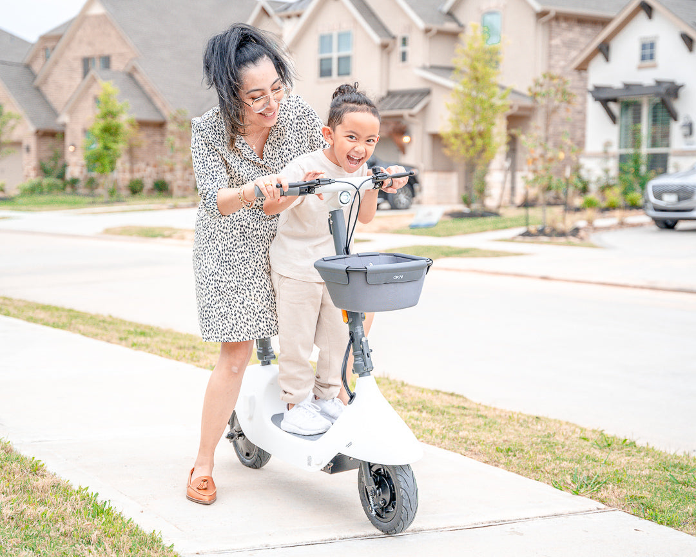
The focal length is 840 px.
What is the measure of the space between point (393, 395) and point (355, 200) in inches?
87.2

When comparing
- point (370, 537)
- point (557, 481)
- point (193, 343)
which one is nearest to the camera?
point (370, 537)

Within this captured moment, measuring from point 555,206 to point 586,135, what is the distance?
294 cm

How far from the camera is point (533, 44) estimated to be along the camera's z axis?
92.7ft

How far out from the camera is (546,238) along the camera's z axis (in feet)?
57.7

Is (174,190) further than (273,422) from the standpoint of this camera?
Yes

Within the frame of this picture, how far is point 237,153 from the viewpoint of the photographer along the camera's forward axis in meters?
3.65

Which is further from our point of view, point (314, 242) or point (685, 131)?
point (685, 131)

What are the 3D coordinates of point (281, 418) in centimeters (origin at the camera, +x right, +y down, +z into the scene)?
(-30, 63, 380)

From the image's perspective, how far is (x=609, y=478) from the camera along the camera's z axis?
3.98 meters

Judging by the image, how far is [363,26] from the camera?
3036 centimetres

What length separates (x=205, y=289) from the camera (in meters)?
3.67

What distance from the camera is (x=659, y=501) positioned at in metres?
3.69

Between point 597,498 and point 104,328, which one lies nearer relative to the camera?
point 597,498

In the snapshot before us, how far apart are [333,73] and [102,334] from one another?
1004 inches

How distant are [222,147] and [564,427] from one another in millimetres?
2677

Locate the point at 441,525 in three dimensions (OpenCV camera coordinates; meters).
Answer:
(0.38, 0.99, 3.40)

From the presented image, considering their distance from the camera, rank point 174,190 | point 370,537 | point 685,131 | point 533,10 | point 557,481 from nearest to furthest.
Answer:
point 370,537 → point 557,481 → point 685,131 → point 533,10 → point 174,190

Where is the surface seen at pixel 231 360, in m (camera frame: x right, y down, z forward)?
(-0.51, 0.36, 3.70)

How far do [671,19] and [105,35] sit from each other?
26.8 m

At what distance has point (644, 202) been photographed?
66.6 feet

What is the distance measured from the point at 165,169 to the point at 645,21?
21766 mm

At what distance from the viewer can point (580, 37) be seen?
29.3 metres
